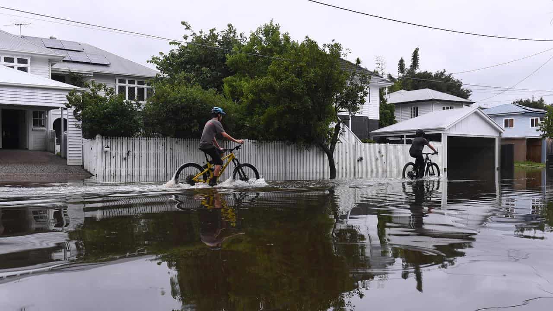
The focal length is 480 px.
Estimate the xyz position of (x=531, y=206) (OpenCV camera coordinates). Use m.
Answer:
(4.92, 0.99, 9.29)

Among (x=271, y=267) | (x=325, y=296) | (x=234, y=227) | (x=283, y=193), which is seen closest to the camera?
(x=325, y=296)

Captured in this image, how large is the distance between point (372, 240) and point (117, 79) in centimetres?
2978

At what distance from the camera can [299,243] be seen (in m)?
5.09

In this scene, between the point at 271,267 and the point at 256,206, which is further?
the point at 256,206

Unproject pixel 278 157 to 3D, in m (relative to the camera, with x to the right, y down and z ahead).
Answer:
(0.10, 0.07, 20.88)

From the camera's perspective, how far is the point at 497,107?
6209cm

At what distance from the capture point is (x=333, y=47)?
18.7 metres

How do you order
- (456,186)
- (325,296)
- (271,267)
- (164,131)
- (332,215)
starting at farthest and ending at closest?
(164,131) → (456,186) → (332,215) → (271,267) → (325,296)

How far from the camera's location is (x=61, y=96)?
2086 cm

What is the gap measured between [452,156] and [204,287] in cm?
3433

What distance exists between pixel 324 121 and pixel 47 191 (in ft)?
36.8

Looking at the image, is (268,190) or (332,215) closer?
(332,215)

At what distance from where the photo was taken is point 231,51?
27859 millimetres

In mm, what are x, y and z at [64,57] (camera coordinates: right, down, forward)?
(-12133, -5627, 27594)

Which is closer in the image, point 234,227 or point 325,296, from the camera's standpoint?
point 325,296

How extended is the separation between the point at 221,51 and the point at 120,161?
42.6 feet

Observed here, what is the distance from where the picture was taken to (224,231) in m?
5.71

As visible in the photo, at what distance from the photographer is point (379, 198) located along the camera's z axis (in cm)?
1029

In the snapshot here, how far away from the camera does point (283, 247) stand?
4855 millimetres

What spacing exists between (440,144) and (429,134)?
7.32 feet

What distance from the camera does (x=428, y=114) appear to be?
3512cm

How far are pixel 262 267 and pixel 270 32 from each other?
2381 cm
